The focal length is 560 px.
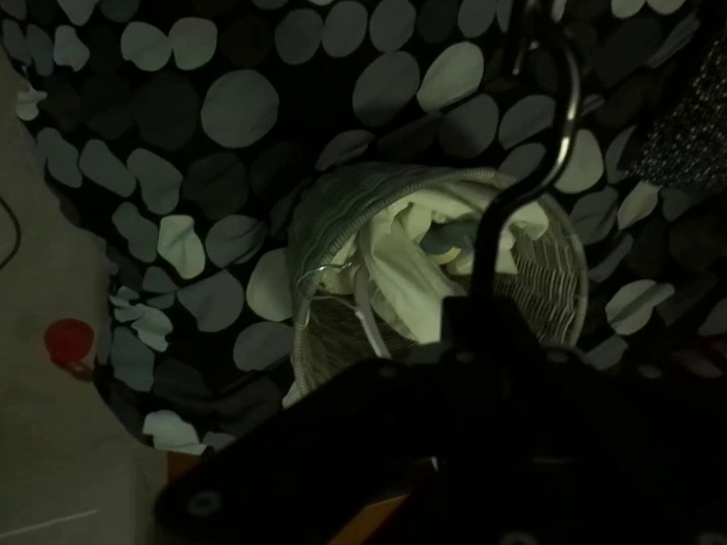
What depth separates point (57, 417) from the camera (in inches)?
66.56

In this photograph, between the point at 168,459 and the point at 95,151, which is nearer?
the point at 95,151

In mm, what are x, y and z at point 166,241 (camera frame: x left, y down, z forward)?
(236, -37, 675)

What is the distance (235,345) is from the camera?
2.435ft

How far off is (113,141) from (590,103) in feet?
1.91

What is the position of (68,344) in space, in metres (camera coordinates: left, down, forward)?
(0.817, 0.199, 1.561)

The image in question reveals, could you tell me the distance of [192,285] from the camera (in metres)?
0.70

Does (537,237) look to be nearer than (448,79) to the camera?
Yes

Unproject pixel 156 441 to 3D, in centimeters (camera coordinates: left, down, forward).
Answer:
(32.4, 26.5, 87.7)

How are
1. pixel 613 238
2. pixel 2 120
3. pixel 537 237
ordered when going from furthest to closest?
pixel 2 120
pixel 613 238
pixel 537 237

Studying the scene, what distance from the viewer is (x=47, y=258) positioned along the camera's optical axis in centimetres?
142.6

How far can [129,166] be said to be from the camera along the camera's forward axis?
0.64m

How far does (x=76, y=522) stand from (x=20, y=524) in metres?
0.17

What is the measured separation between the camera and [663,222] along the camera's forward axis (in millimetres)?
869

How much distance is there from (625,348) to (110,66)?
91.3 centimetres

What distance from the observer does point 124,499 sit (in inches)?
69.87

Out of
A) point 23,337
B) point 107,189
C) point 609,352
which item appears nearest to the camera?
point 107,189

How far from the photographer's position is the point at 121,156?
2.083 ft

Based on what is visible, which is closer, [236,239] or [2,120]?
[236,239]

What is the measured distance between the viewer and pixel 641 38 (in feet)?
2.24

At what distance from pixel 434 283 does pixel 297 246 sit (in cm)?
14.0

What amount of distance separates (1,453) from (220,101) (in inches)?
64.25

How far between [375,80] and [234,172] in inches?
7.27
